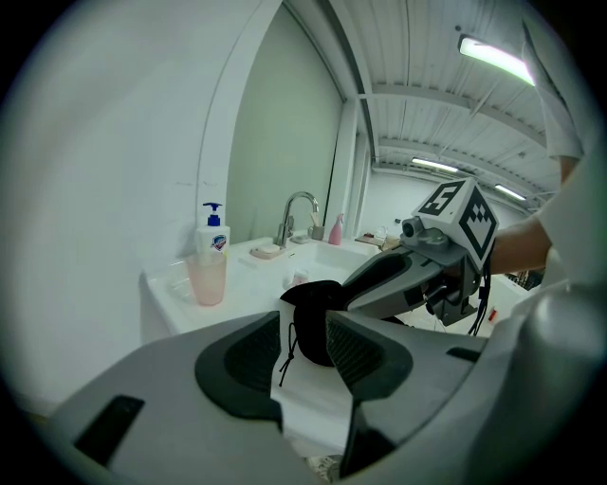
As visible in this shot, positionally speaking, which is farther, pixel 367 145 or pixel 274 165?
pixel 367 145

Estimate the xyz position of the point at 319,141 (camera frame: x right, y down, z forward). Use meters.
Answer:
(0.148, -0.958, 1.186)

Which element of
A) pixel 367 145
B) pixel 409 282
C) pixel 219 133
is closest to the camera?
pixel 409 282

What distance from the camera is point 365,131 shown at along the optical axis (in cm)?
226.4

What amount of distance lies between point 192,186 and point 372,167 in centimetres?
491.0

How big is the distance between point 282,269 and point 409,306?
0.493 m

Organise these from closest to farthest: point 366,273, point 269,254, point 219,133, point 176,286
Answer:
point 366,273
point 176,286
point 219,133
point 269,254

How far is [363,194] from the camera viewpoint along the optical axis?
315.7cm

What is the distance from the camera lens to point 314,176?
49.49 inches

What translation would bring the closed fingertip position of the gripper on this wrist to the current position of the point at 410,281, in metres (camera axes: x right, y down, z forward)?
(0.089, -0.018, 0.001)

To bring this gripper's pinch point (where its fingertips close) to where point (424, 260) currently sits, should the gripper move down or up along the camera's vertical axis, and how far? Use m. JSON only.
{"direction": "up", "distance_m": 0.036}

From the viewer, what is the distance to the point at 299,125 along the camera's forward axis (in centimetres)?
84.2

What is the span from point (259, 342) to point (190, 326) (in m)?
0.208

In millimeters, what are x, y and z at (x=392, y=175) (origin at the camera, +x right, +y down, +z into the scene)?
(2807, -2141, 3893)

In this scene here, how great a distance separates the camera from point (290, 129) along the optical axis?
2.550 ft

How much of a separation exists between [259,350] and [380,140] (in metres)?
4.157

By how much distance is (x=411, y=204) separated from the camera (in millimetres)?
3824

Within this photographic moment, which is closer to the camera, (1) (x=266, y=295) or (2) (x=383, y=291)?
(2) (x=383, y=291)

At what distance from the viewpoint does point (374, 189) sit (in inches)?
164.73

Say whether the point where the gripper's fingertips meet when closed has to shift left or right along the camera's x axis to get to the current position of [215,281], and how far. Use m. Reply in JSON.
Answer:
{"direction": "left", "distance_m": 0.180}

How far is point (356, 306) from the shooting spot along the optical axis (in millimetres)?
130

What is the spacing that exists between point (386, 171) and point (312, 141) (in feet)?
13.021

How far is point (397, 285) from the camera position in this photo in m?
0.116

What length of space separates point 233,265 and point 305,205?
2.971ft

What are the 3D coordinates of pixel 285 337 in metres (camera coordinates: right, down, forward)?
(-0.031, 0.167, 0.226)

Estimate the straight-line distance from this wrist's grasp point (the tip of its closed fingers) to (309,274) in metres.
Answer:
0.654
